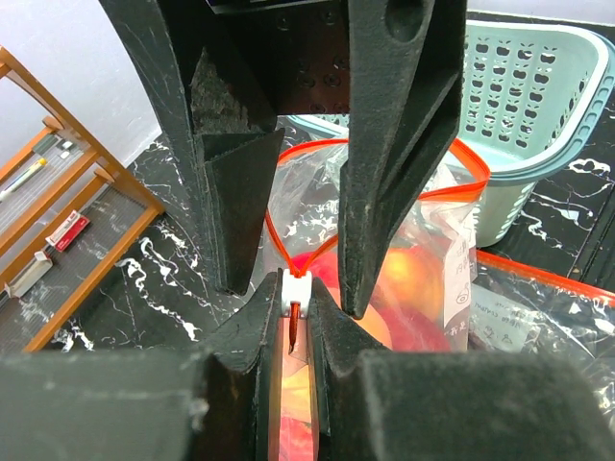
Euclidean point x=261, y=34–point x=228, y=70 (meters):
0.017
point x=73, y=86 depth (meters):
0.617
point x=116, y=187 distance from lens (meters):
0.658
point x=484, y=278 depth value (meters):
0.400
